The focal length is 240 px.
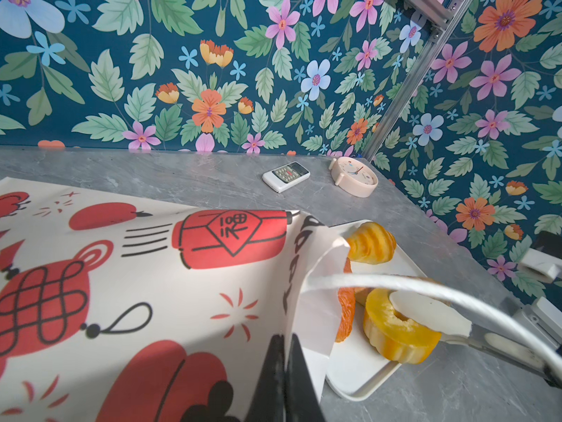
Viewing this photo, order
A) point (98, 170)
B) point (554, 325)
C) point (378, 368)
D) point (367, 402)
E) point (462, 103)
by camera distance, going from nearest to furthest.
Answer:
point (367, 402), point (378, 368), point (98, 170), point (554, 325), point (462, 103)

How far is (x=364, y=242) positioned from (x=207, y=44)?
17.02 inches

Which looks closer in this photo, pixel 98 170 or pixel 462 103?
pixel 98 170

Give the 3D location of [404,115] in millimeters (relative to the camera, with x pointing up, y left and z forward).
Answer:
(296, -408, 769)

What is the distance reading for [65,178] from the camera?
347 millimetres

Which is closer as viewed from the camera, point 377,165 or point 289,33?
point 289,33

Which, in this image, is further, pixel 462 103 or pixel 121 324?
pixel 462 103

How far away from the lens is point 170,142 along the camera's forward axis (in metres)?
0.50

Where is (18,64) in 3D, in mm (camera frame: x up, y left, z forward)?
(187, 357, 331)

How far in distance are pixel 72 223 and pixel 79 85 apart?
316 mm

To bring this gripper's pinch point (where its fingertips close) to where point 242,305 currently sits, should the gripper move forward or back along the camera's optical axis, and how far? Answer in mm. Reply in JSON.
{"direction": "forward", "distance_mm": 32}

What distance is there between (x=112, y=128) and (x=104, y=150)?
1.62 inches

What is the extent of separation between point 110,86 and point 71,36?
0.224ft

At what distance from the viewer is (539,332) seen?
1.418ft

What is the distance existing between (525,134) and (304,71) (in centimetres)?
54.6

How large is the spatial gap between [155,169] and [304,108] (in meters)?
0.39

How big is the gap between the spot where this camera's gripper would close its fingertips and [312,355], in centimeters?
2.3

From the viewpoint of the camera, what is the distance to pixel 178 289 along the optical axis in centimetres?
12.8

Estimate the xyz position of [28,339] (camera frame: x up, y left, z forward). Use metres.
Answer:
(-0.059, 0.123, 0.117)

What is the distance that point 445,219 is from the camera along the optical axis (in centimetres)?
70.0

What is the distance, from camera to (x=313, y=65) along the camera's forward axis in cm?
54.8

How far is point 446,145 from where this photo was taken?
67.9 centimetres

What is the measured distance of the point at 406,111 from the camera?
763 millimetres

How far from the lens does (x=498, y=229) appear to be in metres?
0.60

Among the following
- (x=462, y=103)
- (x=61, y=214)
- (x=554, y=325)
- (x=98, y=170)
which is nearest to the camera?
(x=61, y=214)

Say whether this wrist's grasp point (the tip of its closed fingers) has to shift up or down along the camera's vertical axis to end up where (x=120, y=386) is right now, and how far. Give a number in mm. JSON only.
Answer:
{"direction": "down", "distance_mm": 24}

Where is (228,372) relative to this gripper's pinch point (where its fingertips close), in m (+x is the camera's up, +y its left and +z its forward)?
(-0.018, 0.026, 0.015)
